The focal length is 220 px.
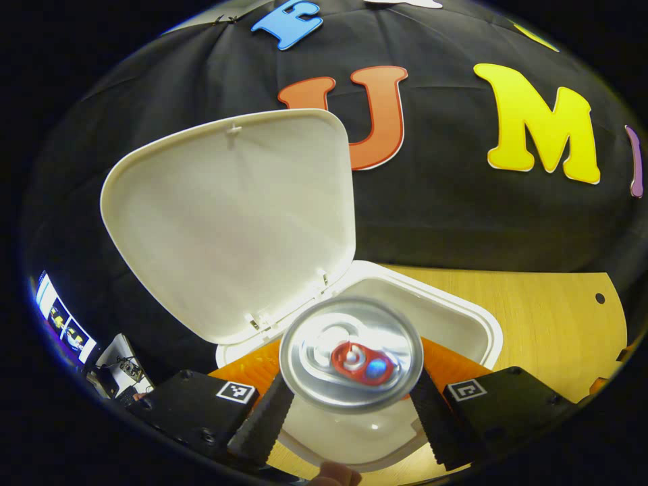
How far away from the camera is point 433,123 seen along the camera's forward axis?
12.96 inches

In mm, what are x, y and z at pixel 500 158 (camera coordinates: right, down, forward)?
(344, -199, 293)

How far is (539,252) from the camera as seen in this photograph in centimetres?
34.2

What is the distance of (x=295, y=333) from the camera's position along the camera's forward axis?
95mm

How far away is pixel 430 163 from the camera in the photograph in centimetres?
37.3

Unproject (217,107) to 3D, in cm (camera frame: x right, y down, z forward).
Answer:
(-37.1, -49.3, 50.5)

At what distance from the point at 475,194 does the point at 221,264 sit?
462 mm

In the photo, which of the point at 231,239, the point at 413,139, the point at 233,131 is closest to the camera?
the point at 233,131

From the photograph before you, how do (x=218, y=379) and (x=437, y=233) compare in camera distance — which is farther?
(x=437, y=233)

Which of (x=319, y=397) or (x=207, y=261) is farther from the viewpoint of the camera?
(x=207, y=261)

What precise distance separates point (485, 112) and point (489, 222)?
0.28m

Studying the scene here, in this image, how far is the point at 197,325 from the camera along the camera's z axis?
5.71 inches

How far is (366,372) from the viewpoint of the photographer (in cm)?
7.9

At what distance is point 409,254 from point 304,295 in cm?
40.7

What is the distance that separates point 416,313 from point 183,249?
22.0 centimetres

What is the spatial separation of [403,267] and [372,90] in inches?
20.87

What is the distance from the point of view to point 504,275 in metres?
0.43

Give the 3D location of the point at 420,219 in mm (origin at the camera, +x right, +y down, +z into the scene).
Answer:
(214, -62, 444)

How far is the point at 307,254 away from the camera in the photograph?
193mm

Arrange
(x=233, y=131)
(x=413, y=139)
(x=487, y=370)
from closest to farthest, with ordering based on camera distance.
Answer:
(x=487, y=370)
(x=233, y=131)
(x=413, y=139)

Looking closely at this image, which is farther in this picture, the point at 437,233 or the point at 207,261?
the point at 437,233

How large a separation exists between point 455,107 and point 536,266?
0.52 meters

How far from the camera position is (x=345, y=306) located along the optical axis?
9.8 cm
